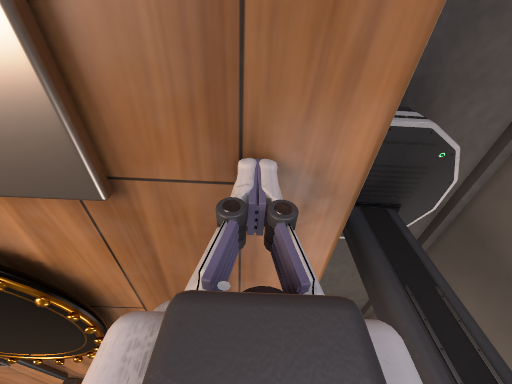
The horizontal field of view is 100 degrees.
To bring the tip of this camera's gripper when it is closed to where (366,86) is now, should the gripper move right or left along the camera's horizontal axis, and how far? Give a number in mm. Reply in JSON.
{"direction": "right", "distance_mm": 57}

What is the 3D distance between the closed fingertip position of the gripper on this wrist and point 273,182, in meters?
0.02

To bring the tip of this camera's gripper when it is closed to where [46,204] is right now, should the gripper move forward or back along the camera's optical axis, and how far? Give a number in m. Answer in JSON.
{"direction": "forward", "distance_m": 0.030}

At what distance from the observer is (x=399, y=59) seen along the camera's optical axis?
0.345ft

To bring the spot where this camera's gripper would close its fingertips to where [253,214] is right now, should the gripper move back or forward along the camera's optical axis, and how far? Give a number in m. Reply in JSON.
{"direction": "back", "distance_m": 0.027}

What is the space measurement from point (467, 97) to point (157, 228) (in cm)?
120.2

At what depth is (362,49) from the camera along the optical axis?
4.05 inches

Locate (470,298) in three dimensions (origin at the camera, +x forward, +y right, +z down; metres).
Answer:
(1.091, 1.080, 0.536)

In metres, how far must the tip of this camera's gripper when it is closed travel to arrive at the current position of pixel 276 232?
0.05

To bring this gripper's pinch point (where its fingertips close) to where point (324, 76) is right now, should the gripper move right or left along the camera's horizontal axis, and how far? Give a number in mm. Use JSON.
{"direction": "right", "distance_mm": 34}

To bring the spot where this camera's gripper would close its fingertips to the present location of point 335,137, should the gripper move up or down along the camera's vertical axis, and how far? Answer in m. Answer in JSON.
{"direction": "up", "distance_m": 0.029}

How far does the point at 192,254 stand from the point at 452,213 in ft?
4.88

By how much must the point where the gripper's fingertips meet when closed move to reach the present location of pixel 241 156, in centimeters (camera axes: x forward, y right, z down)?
(0.3, -1.0, -1.9)

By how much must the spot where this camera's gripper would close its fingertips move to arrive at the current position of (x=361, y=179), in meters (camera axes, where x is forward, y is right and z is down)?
(0.014, 0.073, -0.005)

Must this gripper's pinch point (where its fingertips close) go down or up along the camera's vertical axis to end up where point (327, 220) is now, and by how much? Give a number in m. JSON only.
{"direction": "down", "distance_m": 0.027}

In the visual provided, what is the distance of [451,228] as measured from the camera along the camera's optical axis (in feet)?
3.97

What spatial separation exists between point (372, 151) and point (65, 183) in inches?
7.71

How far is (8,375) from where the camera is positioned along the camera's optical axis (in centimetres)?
49.6

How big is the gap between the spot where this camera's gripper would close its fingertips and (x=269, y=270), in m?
0.12

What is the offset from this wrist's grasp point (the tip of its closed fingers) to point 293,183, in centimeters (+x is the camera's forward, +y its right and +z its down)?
(1.6, 2.6, -0.2)
